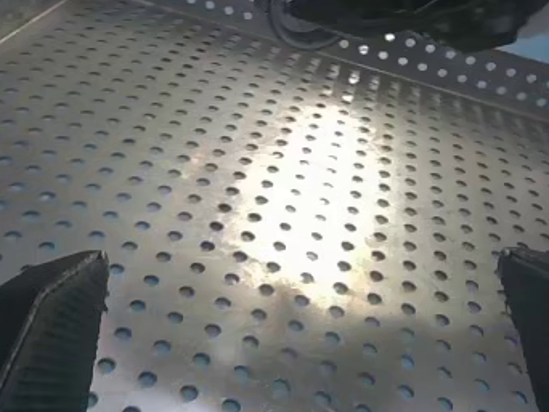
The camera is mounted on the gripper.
Are the camera and point (x=422, y=15) separated by more than 30 cm?
no
Are the camera and point (x=121, y=48) separated by more than 88 cm?
no
Are the camera and point (x=8, y=125) separated by more than 13 cm?
yes
Are the camera and point (x=451, y=32) separated by more than 60 cm?
no
